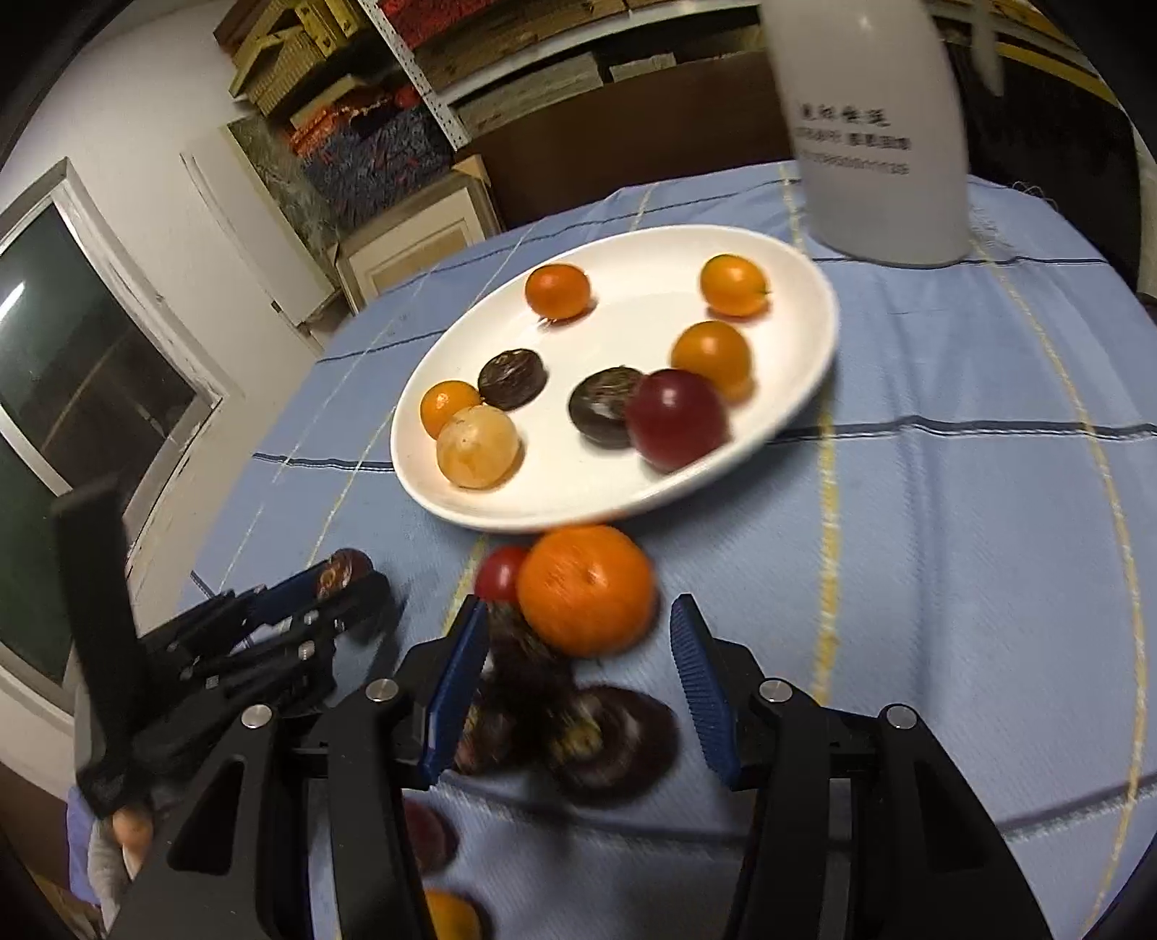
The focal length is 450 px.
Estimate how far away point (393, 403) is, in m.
0.354
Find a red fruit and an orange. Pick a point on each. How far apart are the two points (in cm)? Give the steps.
Red fruit: at (677, 419), depth ≈ 15.8 cm
Orange: at (584, 579), depth ≈ 13.8 cm
Gap in the image plane ≈ 6.3 cm
Depth gap = 15.8 - 13.8 = 2.0 cm
Distance = √(gap in the image plane² + depth gap²) = √(6.3² + 2.0²) = 6.6 cm
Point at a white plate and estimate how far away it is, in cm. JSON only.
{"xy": [644, 275], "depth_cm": 29.0}
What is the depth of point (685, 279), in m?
0.271
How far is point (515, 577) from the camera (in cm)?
16.4
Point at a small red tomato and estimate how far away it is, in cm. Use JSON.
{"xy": [496, 579], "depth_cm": 16.4}
